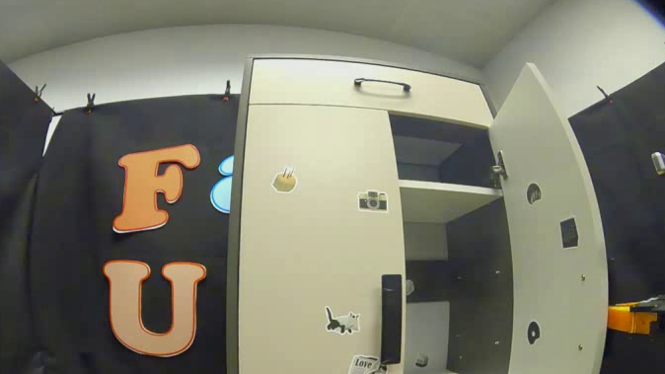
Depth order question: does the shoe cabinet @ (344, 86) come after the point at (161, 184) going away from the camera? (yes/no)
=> no
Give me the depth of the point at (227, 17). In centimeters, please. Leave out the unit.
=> 198.6
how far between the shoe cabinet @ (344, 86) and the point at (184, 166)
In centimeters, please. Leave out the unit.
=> 61.7
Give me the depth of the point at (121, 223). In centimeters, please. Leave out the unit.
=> 81.7
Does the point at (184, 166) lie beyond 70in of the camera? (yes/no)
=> no
